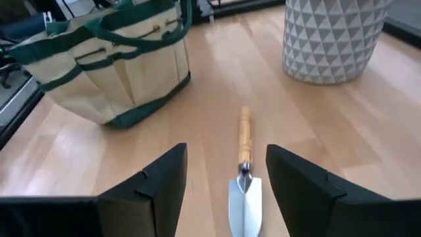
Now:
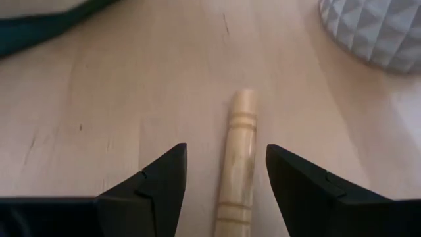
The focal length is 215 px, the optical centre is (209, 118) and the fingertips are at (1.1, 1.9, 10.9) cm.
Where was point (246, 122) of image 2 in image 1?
[245, 122]
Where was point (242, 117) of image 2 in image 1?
[243, 120]
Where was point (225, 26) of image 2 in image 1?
[234, 87]
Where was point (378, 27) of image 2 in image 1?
[313, 56]
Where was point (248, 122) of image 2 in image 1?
[246, 121]
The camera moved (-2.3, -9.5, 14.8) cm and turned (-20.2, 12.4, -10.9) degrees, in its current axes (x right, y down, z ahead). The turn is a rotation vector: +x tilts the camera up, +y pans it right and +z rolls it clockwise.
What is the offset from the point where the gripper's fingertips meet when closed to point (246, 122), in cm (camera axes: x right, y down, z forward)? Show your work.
Match in image 1: (245, 122)
Lens distortion: small
Corrected for the turn = (245, 122) rotated by (20.2, -12.4, 10.9) degrees = (205, 47)
Parallax in y = 47 − 122 = -75 px
Pixels from centre = 47 − 118 = -71 px
Depth = (focal length × move down − pixels from centre × move ahead) ÷ parallax = (215 × (-9.5) − (-71) × 14.8) ÷ (-75) = (-2042.5 − (-1050.8)) ÷ (-75) = -991.7 ÷ (-75) = 13.2 cm
Right of the camera = (x − centre x) × depth ÷ focal length = (246 − 209) × 13.2 ÷ 215 = 2.3 cm
Down from the camera = (y − centre y) × depth ÷ focal length = (122 − 118) × 13.2 ÷ 215 = 0.2 cm
Offset = (right, down, depth) − fingertips = (2.3, 0.2, 13.2) − (1.1, 1.9, 10.9) = (1.2, -1.7, 2.3) cm
Between the fingers? no
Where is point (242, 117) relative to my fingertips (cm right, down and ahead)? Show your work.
Match in image 1: (243, 120)
Lens distortion: small
Corrected for the turn = (243, 120) rotated by (20.2, -12.4, 10.9) degrees = (203, 44)
Parallax in y = 44 − 117 = -73 px
Pixels from centre = 44 − 118 = -74 px
Depth = (focal length × move down − pixels from centre × move ahead) ÷ parallax = (215 × (-9.5) − (-74) × 14.8) ÷ (-73) = (-2042.5 − (-1095.2)) ÷ (-73) = -947.3 ÷ (-73) = 13.0 cm
Right of the camera = (x − centre x) × depth ÷ focal length = (242 − 209) × 13.0 ÷ 215 = 2.0 cm
Down from the camera = (y − centre y) × depth ÷ focal length = (117 − 118) × 13.0 ÷ 215 = -0.1 cm
Offset = (right, down, depth) − fingertips = (2.0, -0.1, 13.0) − (1.1, 1.9, 10.9) = (0.9, -2.0, 2.1) cm
Between the fingers? no
